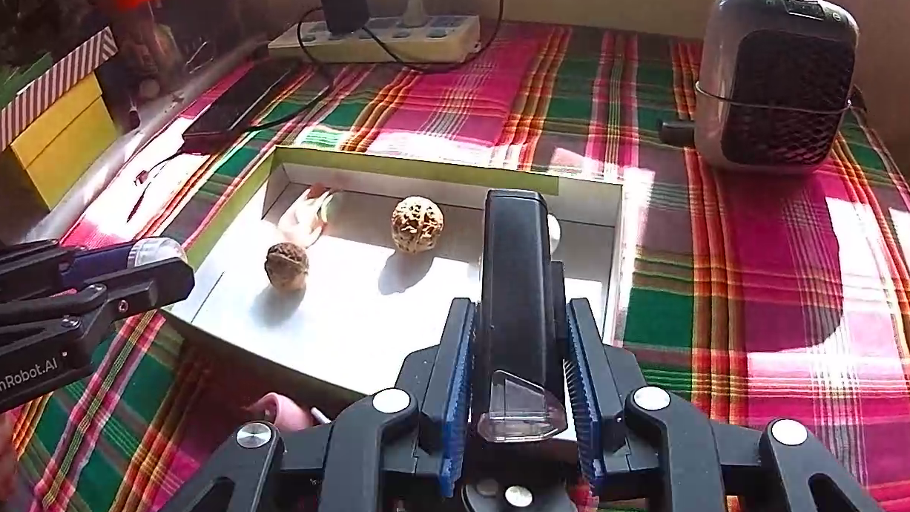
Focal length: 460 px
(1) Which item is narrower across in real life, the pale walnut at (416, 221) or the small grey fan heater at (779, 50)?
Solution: The pale walnut.
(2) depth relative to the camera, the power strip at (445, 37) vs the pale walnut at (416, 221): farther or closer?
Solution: Farther.
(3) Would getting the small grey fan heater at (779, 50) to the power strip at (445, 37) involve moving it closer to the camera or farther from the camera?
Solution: Farther.
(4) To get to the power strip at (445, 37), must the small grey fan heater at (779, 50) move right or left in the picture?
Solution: Left.
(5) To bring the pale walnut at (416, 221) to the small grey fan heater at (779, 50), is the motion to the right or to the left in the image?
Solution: Right.
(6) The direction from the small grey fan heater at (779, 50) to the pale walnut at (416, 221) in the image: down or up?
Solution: Down.
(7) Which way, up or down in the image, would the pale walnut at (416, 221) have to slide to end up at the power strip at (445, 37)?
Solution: Up.
